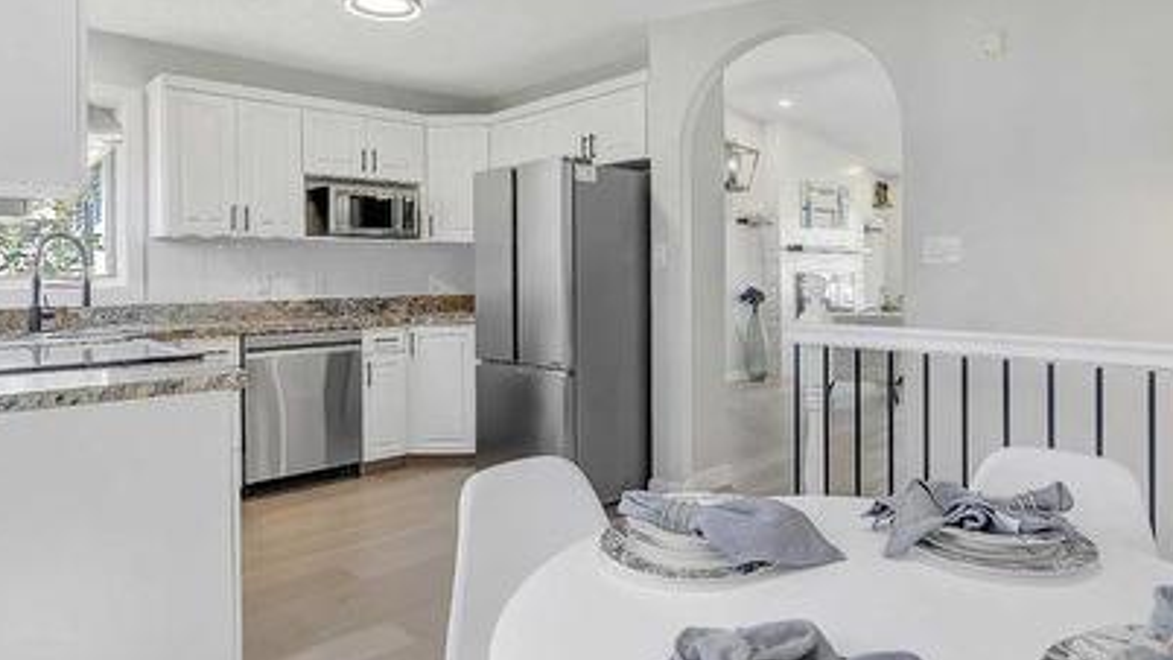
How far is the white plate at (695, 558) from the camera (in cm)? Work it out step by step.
Edges: (601, 535), (764, 575)
True size: about 22.0 cm
Apparent size = sqrt((764 - 601)^2 + (575 - 535)^2) = 168 px
Focal length: about 750 px
Distance = focal length * true size / apparent size = 750 * 22.0 / 168 = 98.2 cm
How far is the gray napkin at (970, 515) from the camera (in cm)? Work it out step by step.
Edges: (866, 518), (1073, 501)
True size: about 30.5 cm
Apparent size = sqrt((1073 - 866)^2 + (518 - 501)^2) = 208 px
Distance = focal length * true size / apparent size = 750 * 30.5 / 208 = 110.0 cm
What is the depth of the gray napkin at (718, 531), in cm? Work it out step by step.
Edges: (619, 514), (823, 533)
True size: about 28.1 cm
Apparent size = sqrt((823 - 619)^2 + (533 - 514)^2) = 205 px
Distance = focal length * true size / apparent size = 750 * 28.1 / 205 = 102.8 cm
